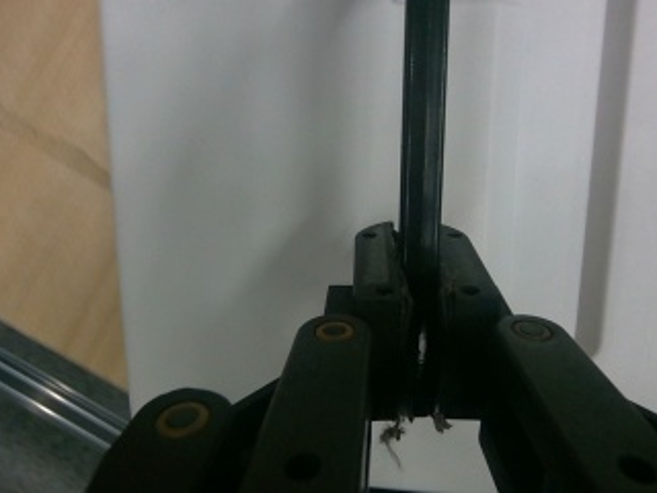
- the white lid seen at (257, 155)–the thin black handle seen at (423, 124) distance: 10 cm
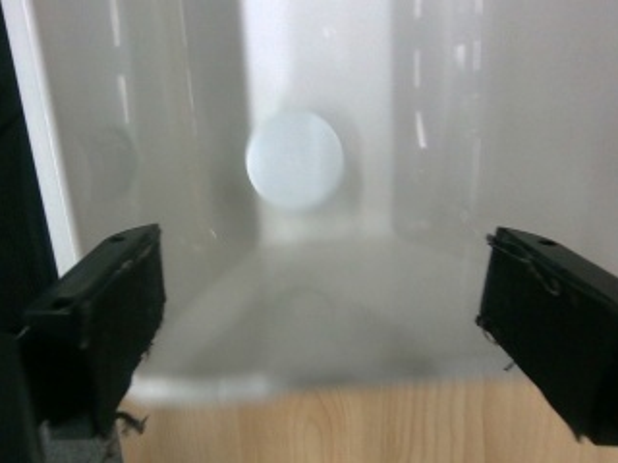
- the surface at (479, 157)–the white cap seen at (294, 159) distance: 10 cm
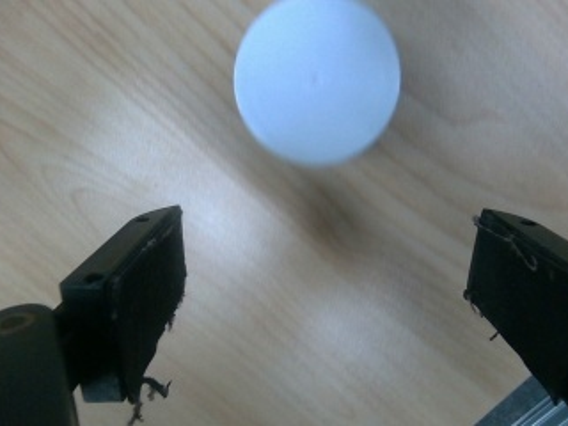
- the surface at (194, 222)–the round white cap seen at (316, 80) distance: 9 cm
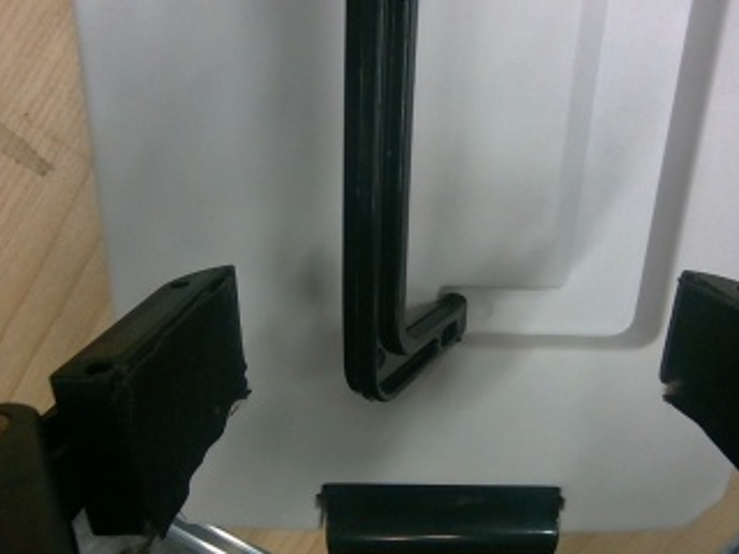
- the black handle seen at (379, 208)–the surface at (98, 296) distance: 12 cm
